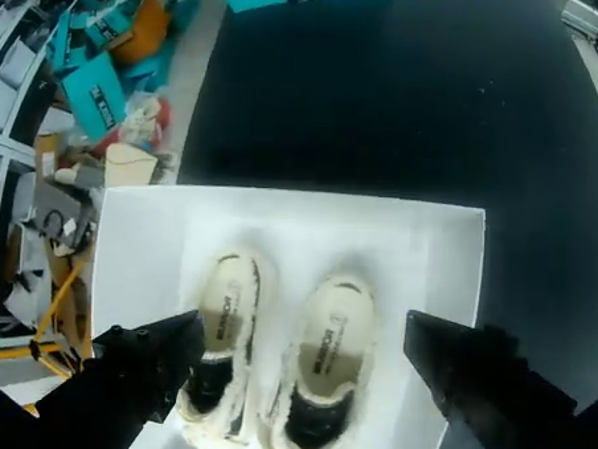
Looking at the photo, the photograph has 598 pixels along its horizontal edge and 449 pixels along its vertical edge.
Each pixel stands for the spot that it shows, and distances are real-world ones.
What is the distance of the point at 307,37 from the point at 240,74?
114mm

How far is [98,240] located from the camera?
0.659 ft

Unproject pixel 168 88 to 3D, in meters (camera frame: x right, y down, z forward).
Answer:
(-0.744, -0.769, 1.329)

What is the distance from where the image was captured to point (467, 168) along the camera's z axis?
27.5 cm

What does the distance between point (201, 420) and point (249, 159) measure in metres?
0.301

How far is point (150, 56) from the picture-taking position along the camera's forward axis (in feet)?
3.807

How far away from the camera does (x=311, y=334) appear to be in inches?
10.30

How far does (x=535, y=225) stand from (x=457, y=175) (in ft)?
0.402

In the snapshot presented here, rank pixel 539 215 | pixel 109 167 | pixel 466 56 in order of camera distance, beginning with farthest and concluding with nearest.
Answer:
pixel 109 167
pixel 466 56
pixel 539 215

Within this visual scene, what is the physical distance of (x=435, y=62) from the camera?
29.8 centimetres

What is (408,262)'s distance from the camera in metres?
0.276

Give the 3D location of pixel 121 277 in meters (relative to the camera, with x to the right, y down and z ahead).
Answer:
(-0.174, 0.053, 0.231)

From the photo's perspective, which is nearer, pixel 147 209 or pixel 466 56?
pixel 147 209

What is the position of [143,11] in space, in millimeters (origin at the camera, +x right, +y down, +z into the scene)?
(-795, -1072, 940)

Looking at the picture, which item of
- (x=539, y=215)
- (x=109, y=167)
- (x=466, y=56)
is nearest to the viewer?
(x=539, y=215)

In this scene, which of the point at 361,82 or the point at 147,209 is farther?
the point at 361,82

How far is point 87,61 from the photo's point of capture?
860 millimetres

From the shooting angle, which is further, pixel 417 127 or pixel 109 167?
pixel 109 167

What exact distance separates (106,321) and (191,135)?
0.875 feet

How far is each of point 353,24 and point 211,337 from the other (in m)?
0.462

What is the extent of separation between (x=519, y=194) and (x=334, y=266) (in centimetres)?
24.1

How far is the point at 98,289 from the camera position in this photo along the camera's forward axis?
0.657 feet

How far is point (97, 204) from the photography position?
3.760 ft
